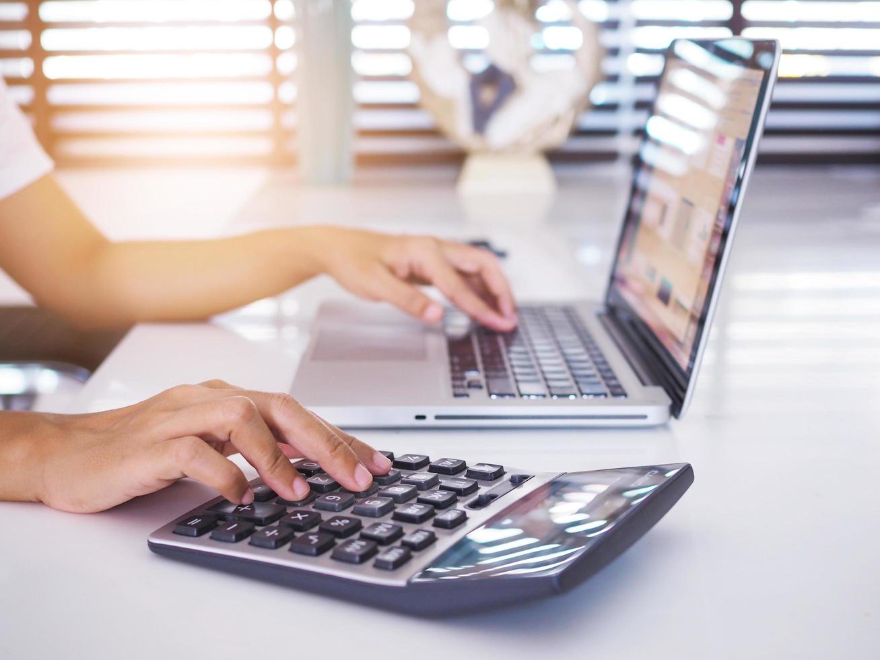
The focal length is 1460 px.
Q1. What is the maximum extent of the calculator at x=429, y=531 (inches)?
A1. Roughly 8.0 in.

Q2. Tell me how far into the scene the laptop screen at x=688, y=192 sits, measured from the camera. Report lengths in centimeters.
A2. Roughly 77.4 cm from the viewpoint.

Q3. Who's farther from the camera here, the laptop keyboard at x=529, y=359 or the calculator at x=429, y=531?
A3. The laptop keyboard is more distant.

